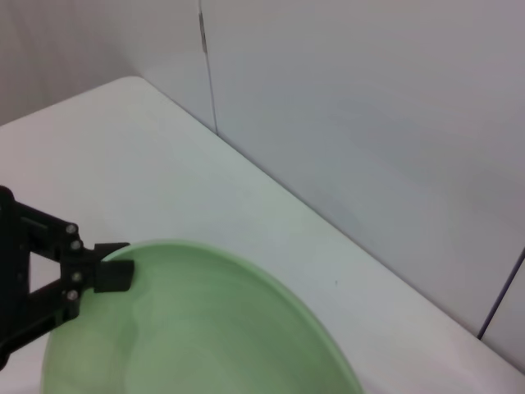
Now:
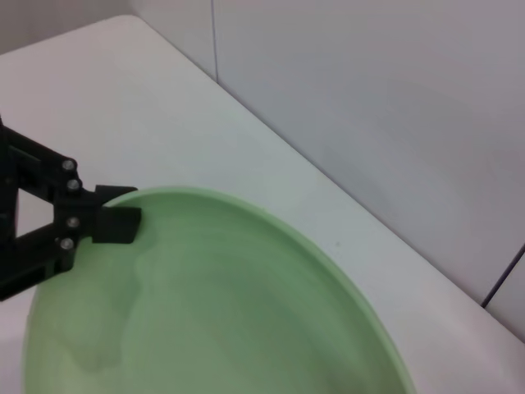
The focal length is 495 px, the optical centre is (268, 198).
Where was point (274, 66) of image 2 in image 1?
[266, 118]
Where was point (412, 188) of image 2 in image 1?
[401, 226]
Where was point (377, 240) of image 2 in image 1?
[373, 277]
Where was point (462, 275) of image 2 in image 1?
[456, 308]
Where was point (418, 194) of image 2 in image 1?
[408, 232]
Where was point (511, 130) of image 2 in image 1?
[483, 170]
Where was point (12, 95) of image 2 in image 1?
[25, 158]
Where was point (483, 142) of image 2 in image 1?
[460, 181]
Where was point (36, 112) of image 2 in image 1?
[48, 172]
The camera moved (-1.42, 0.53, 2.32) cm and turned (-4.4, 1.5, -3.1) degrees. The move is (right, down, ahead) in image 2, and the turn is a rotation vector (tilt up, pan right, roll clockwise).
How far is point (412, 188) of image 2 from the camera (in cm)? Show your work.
Match in image 1: (401, 226)
Lens distortion: small
With the camera's turn undone = (401, 226) rotated by (4.4, -1.5, 3.1) degrees = (386, 195)
Parallax in x = 386 - 412 = -26 px
Pixels from centre = 386 - 268 = 118 px
Depth = (focal length · move right - pixels from centre · move ahead) / parallax = (495 · (-1.42) - 118 · 2.32) / (-26) = (-702.9 - 273.76) / (-26) = -976.66 / (-26) = 37.6 cm
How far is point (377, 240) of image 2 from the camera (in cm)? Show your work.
Match in image 1: (373, 277)
Lens distortion: small
With the camera's turn undone = (373, 277) rotated by (4.4, -1.5, 3.1) degrees = (355, 243)
Parallax in x = 355 - 377 = -22 px
Pixels from centre = 355 - 268 = 87 px
Depth = (focal length · move right - pixels from centre · move ahead) / parallax = (495 · (-1.42) - 87 · 2.32) / (-22) = (-702.9 - 201.84) / (-22) = -904.74 / (-22) = 41.1 cm
